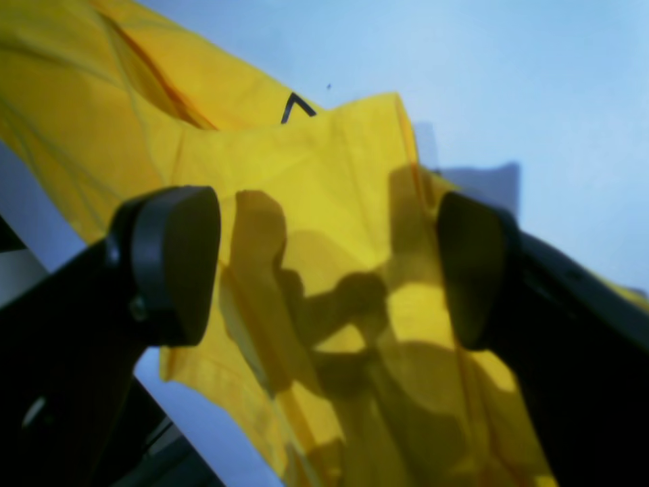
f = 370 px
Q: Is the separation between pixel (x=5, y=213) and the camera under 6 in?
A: no
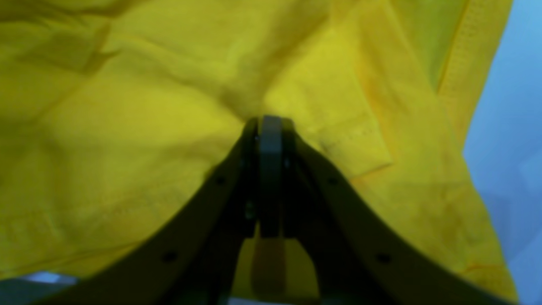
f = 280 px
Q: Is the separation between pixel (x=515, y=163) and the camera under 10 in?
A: yes
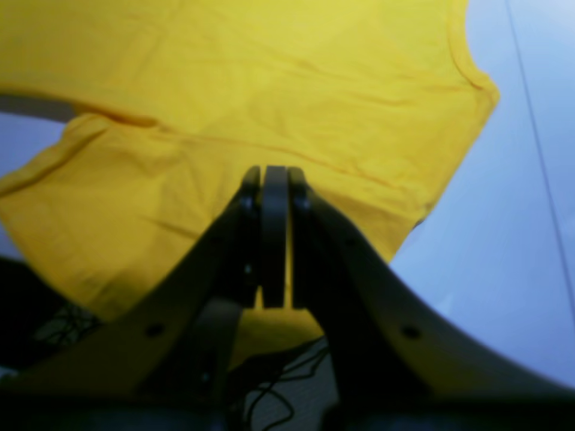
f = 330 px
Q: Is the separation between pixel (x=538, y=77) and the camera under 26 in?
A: yes
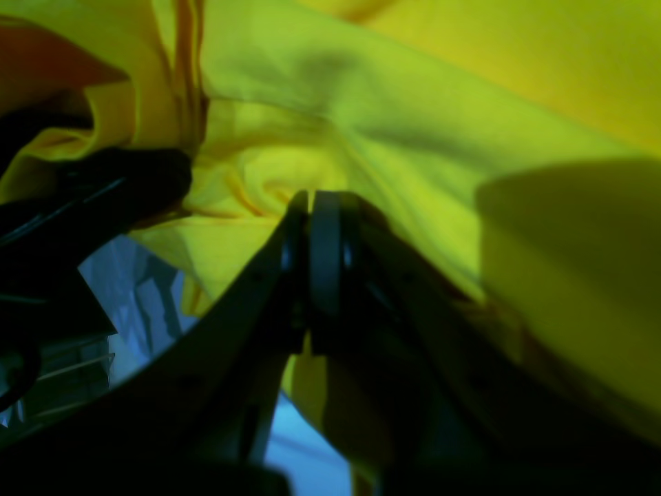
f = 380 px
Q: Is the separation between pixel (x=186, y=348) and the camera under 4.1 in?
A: yes
